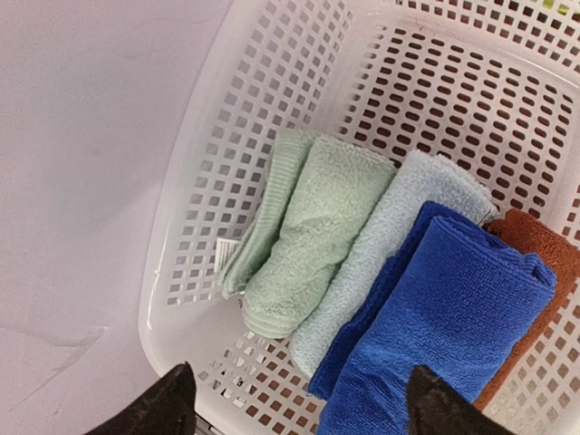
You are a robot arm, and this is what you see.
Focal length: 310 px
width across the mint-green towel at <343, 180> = 4.3 centimeters.
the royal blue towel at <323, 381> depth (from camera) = 18.0 centimeters.
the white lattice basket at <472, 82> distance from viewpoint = 18.2 centimeters.
